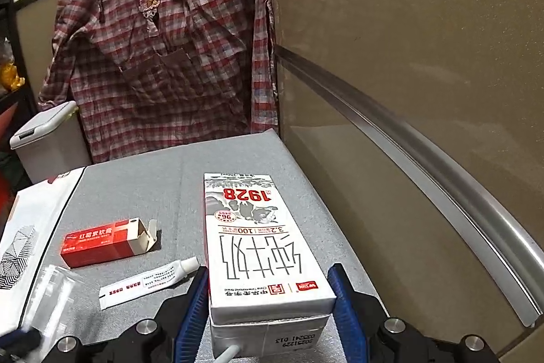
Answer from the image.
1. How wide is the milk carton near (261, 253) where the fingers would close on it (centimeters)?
Just about 4.7 centimeters.
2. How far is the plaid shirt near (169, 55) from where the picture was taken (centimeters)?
66.1 centimeters, roughly.
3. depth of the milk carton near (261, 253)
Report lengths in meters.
About 0.121 meters.
